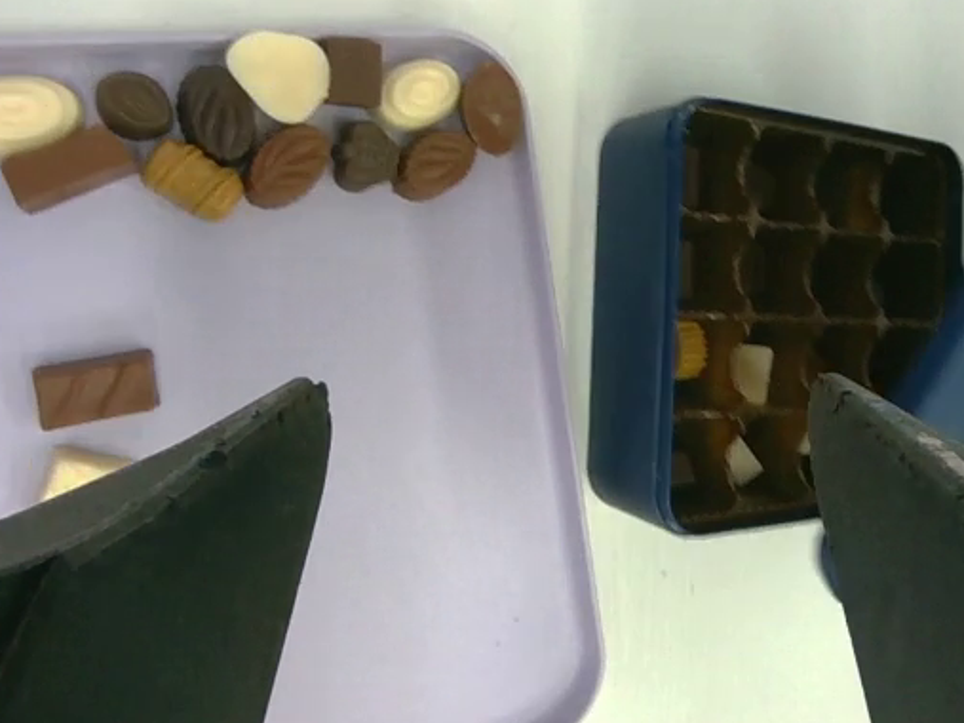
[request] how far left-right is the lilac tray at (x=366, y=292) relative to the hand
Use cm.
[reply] Should be 8.0 centimeters left.
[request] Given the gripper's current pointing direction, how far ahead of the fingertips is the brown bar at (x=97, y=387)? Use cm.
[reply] 6.5 centimeters ahead.
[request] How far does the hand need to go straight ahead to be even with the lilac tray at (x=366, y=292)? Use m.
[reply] Still 0.124 meters.
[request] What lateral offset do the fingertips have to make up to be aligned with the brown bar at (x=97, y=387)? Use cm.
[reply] Something like 15.4 centimeters left.
